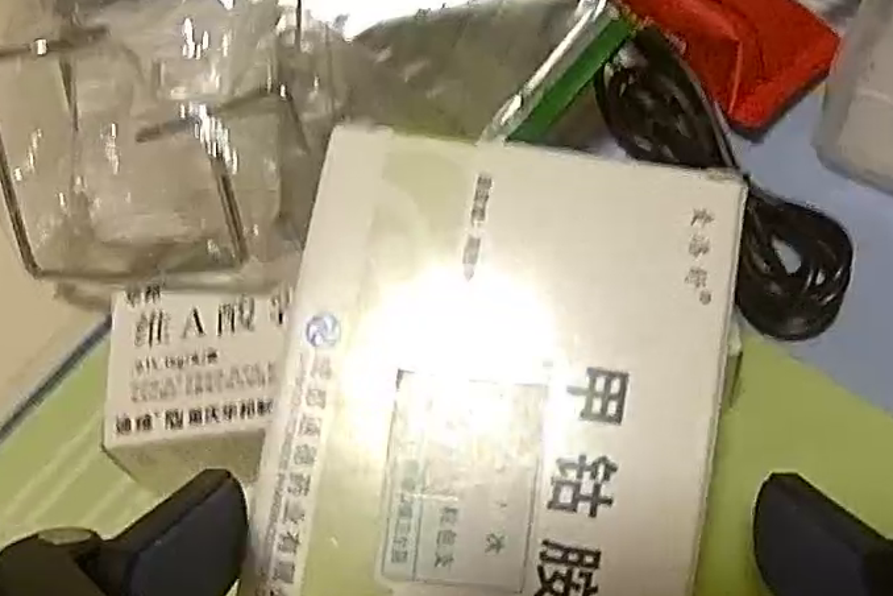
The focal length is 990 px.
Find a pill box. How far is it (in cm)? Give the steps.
Pixel: (497, 447)
Edges: (268, 432), (703, 504)
Apparent span = sqrt((703 - 268)^2 + (504 - 432)^2) = 441 px
True span ≈ 6.9 cm
Depth = focal length * true span / apparent span = 990 * 6.9 / 441 = 15.5 cm
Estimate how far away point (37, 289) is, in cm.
22.5
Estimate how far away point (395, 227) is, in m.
0.159
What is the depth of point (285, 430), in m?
0.151
